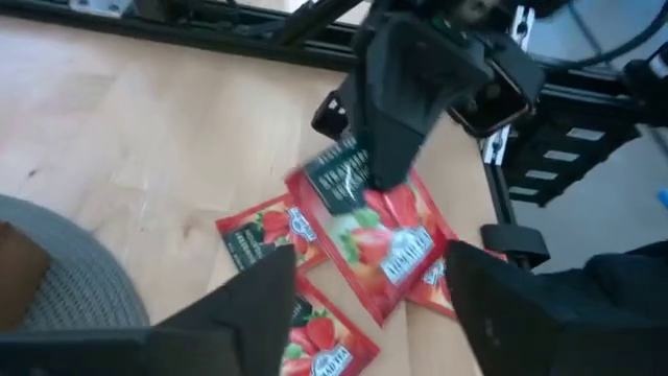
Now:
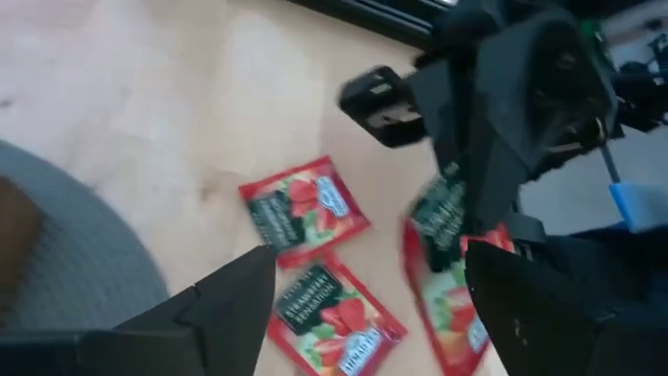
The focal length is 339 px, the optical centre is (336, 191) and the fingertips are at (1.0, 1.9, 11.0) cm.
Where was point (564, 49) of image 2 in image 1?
[416, 39]
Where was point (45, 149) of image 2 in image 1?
[59, 206]
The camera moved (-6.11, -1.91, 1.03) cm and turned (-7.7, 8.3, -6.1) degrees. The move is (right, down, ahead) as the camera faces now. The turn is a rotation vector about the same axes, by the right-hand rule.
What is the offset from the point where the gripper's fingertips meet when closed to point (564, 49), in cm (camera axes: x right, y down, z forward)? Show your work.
Match in image 1: (416, 39)
Lens distortion: small
Corrected for the turn = (416, 39) rotated by (7.7, -8.3, 6.1) degrees = (388, -7)
Disparity in x = 388 - 564 = -176 px
Pixels from centre = 388 - 336 = 52 px
Depth = (focal length * move right - pixels from centre * move ahead) / disparity = (339 * (-6.11) - 52 * 1.03) / (-176) = (-2071.29 - 53.56) / (-176) = -2124.85 / (-176) = 12.1 cm
Right of the camera = (x - centre x) * depth / focal length = (564 - 336) * 12.1 / 339 = 8.1 cm
Down from the camera = (y - centre y) * depth / focal length = (49 - 191) * 12.1 / 339 = -5.1 cm
Offset = (right, down, depth) - fingertips = (8.1, -5.1, 12.1) - (1.0, 1.9, 11.0) = (7.1, -7.0, 1.1) cm
If I closed now, would that point be between the fingertips? no
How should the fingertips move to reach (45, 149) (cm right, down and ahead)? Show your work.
Match in image 1: (59, 206)
Lens distortion: small
Corrected for the turn = (59, 206) rotated by (7.7, -8.3, 6.1) degrees = (-35, 122)
Disparity in x = -35 - 45 = -80 px
Pixels from centre = -35 - 336 = -371 px
Depth = (focal length * move right - pixels from centre * move ahead) / disparity = (339 * (-6.11) - (-371) * 1.03) / (-80) = (-2071.29 - (-382.13)) / (-80) = -1689.16 / (-80) = 21.1 cm
Right of the camera ~ -18.4 cm
Down from the camera ~ -2.6 cm
Offset = (right, down, depth) - fingertips = (-18.4, -2.6, 21.1) - (1.0, 1.9, 11.0) = (-19.4, -4.5, 10.1) cm
If I closed now, would that point be between the fingertips? no
